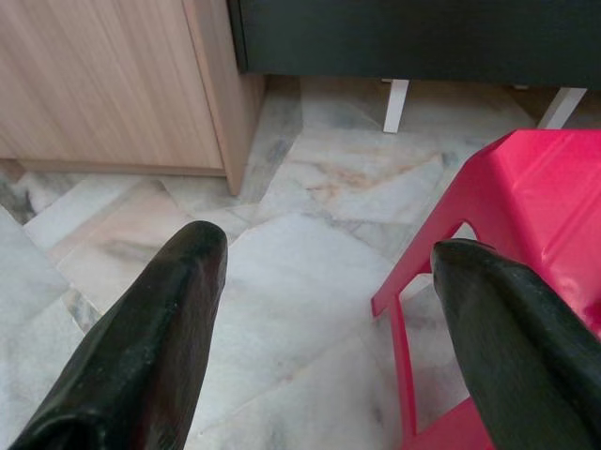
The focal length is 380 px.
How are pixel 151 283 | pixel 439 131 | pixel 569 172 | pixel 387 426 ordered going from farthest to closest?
pixel 439 131 → pixel 387 426 → pixel 569 172 → pixel 151 283

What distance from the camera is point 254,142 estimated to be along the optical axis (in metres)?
1.02

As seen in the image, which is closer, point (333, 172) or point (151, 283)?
point (151, 283)

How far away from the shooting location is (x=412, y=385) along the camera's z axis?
52.3 cm

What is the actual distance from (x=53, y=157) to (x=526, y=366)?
1005mm

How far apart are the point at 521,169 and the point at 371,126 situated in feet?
2.48

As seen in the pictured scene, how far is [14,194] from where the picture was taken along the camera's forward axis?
912 millimetres

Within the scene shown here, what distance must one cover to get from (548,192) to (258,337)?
53.8 centimetres

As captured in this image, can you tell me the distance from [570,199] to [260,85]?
2.941ft

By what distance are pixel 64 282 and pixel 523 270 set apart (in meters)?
0.89

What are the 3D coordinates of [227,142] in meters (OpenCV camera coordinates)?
(-0.154, -0.172, 0.783)

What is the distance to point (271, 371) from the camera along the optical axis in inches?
26.29

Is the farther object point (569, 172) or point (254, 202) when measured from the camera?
point (254, 202)

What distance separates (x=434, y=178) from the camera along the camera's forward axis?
0.94 meters

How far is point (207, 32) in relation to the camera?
627 millimetres

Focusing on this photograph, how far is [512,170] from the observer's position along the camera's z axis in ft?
1.09

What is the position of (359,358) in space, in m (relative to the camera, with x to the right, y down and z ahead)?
(0.102, 0.238, 0.679)

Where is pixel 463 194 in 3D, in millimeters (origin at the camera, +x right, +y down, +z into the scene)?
(168, -33, 395)

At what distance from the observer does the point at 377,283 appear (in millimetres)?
766

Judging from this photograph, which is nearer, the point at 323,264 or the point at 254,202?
the point at 323,264

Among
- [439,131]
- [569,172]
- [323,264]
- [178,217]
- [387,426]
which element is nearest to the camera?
[569,172]

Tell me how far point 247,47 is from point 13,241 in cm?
66.4

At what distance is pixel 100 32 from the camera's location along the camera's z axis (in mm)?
603
